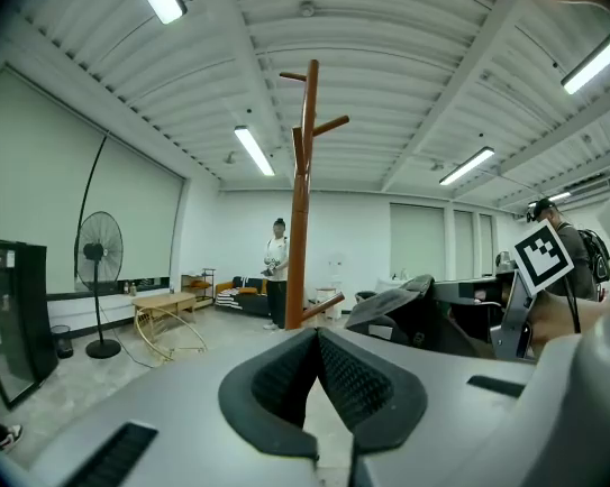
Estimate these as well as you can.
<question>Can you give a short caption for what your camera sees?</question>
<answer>Wooden coat rack seen from a gripper</answer>
<question>which one is more distant the stand at pixel column 301, row 184 or the surface at column 262, row 212</question>
<answer>the surface at column 262, row 212</answer>
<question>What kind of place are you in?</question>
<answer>You are in a large indoor room with white walls, a ribbed white ceiling and strip lights.</answer>
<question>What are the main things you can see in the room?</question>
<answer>Wooden coat rack, standing fan, two people, wooden table, sofa, dark cap, black-and-white marker, ceiling lights</answer>
